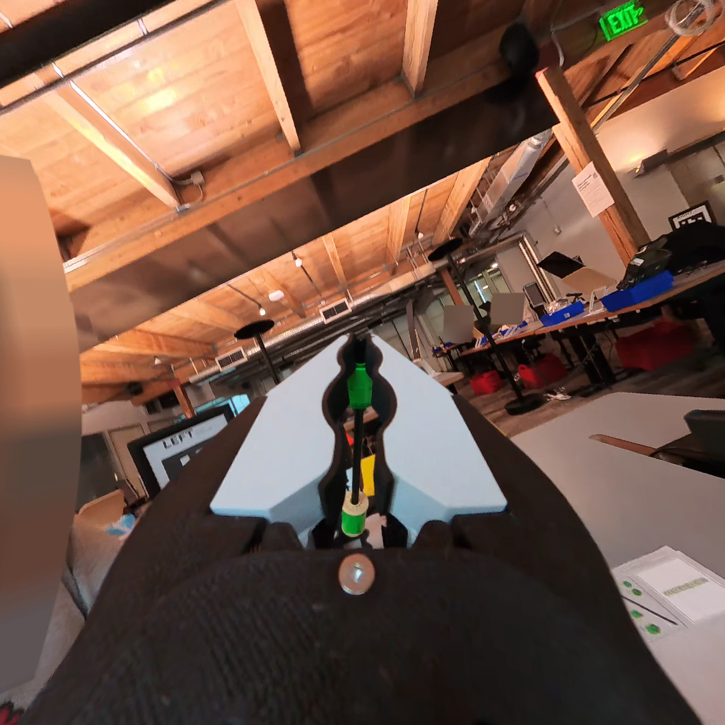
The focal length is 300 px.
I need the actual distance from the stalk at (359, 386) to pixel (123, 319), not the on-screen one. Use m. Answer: approx 3.72 m
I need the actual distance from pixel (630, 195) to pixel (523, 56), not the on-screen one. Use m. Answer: approx 3.56 m
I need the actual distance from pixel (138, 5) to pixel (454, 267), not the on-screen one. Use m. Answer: approx 2.86 m
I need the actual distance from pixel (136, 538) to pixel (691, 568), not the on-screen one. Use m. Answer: approx 0.40 m
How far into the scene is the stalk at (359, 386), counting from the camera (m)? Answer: The depth is 0.14 m.
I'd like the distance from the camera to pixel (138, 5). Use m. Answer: 1.45 m.
